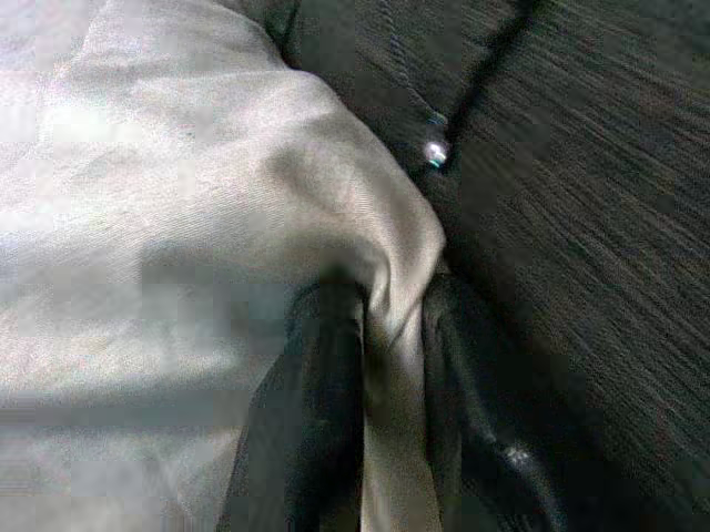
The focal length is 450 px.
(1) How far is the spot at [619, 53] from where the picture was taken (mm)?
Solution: ~67 mm.
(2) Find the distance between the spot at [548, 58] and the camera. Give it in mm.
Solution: ~76 mm.
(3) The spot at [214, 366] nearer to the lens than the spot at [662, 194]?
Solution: Nope.
